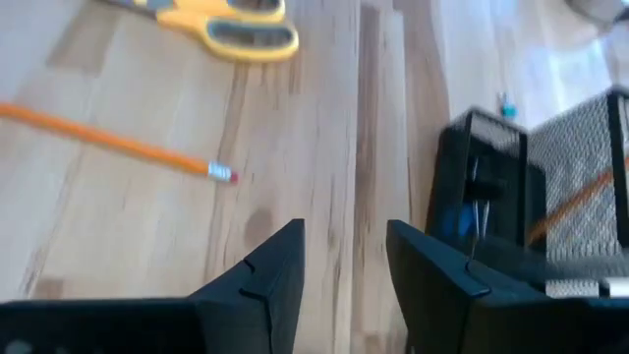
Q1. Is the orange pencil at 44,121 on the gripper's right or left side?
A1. left

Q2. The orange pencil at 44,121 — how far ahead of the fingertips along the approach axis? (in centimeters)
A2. 9.1

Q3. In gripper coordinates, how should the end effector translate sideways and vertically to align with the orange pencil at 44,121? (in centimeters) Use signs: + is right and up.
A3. (-17.5, 2.1)

